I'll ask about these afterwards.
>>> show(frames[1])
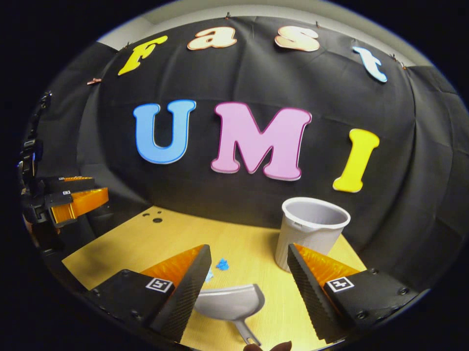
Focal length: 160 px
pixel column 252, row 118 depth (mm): 444
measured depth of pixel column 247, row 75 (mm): 391
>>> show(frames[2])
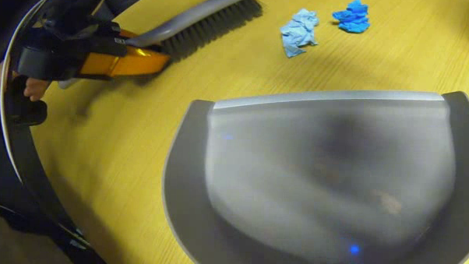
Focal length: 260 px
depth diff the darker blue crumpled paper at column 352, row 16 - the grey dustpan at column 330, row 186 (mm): 94
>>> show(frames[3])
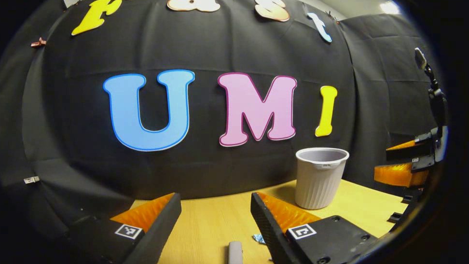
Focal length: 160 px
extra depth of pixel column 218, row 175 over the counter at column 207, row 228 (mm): 146
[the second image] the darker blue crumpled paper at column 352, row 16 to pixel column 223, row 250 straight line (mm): 299
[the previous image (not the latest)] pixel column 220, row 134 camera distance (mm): 198
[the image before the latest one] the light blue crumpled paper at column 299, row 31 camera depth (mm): 261
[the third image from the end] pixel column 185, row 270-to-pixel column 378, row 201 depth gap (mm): 366
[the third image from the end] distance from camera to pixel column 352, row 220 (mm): 514
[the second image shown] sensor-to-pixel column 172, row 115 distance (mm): 289
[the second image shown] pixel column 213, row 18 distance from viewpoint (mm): 299
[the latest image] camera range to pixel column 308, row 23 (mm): 574
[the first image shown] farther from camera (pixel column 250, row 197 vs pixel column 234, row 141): pixel column 250, row 197
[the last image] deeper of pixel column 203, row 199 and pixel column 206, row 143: pixel column 203, row 199
